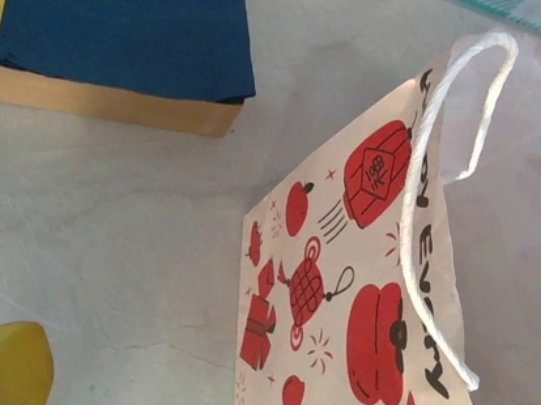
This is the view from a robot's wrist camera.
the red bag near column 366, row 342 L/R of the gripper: right
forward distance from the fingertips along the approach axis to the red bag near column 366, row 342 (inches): 4.6
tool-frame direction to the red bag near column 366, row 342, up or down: down
